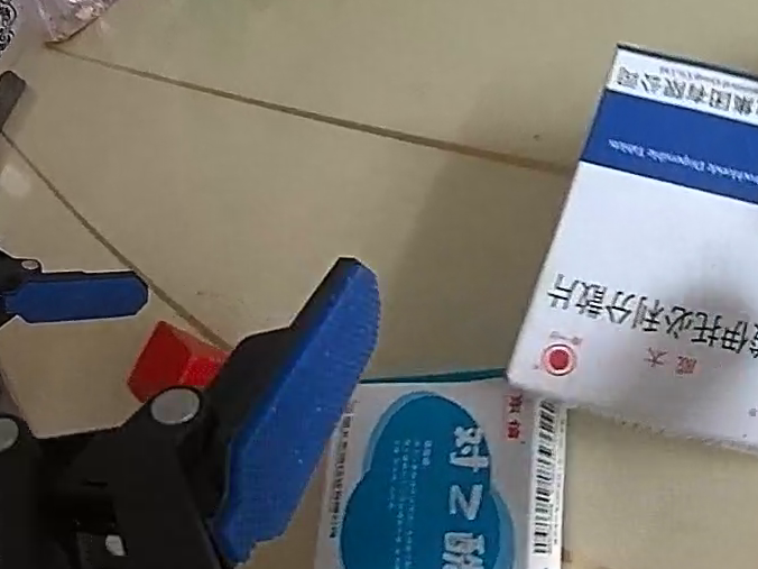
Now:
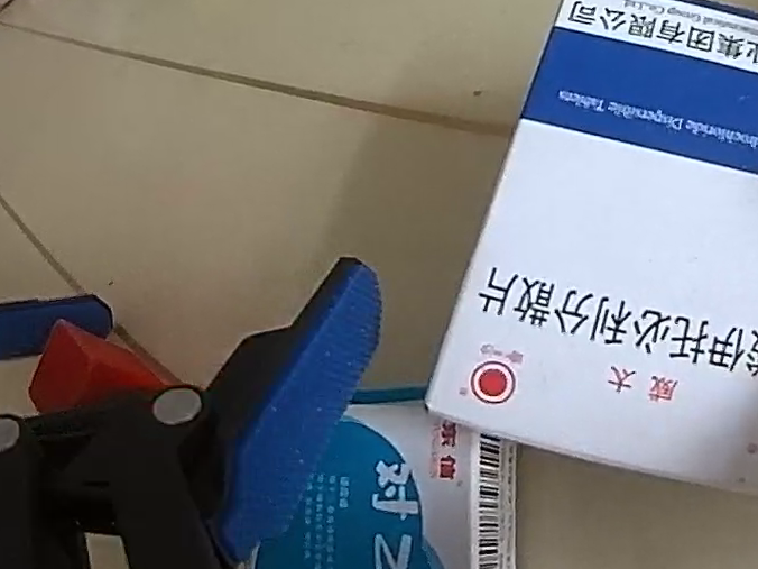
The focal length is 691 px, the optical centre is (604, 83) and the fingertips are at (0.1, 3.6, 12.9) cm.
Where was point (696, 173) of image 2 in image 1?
[714, 204]
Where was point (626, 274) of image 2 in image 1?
[659, 280]
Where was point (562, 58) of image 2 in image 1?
[611, 114]
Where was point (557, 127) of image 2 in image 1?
[608, 168]
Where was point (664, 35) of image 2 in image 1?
[691, 96]
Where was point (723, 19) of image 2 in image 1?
[738, 83]
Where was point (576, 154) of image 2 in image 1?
[623, 188]
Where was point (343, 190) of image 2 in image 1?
[421, 213]
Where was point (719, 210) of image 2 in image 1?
[731, 232]
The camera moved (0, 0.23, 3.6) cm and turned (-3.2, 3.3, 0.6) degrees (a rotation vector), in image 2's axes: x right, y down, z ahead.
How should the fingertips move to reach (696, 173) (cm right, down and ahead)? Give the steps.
Same point in image 1: (714, 204)
Lens distortion: small
Without the rotation = (714, 204) rotated by (3.2, -3.3, -0.6) degrees = (674, 163)
Parallax in x = 674 - 696 = -22 px
Pixels from centre = 674 - 604 = 70 px
Depth = (focal length × move right - pixels from centre × move ahead) / parallax = (691 × 0 - 70 × 3.6) / (-22) = (0 - 252) / (-22) = -252 / (-22) = 11.5 cm
Right of the camera = (x - centre x) × depth / focal length = (696 - 604) × 11.5 / 691 = 1.5 cm
Down from the camera = (y - centre y) × depth / focal length = (173 - 83) × 11.5 / 691 = 1.5 cm
Offset = (right, down, depth) - fingertips = (1.5, 1.5, 11.5) - (0.1, 3.6, 12.9) = (1.4, -2.1, -1.4) cm
Between the fingers? no
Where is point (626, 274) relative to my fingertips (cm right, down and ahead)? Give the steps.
Same point in image 1: (659, 280)
Lens distortion: small
Without the rotation = (659, 280) rotated by (3.2, -3.3, -0.6) degrees = (620, 238)
Parallax in y = 238 - 274 = -36 px
Pixels from centre = 238 - 83 = 155 px
Depth = (focal length × move down - pixels from centre × move ahead) / parallax = (691 × 0.23 - 155 × 3.6) / (-36) = (158.93 - 558) / (-36) = -399.07 / (-36) = 11.1 cm
Right of the camera = (x - centre x) × depth / focal length = (626 - 604) × 11.1 / 691 = 0.4 cm
Down from the camera = (y - centre y) × depth / focal length = (274 - 83) × 11.1 / 691 = 3.1 cm
Offset = (right, down, depth) - fingertips = (0.4, 3.1, 11.1) - (0.1, 3.6, 12.9) = (0.3, -0.5, -1.8) cm
Between the fingers? yes
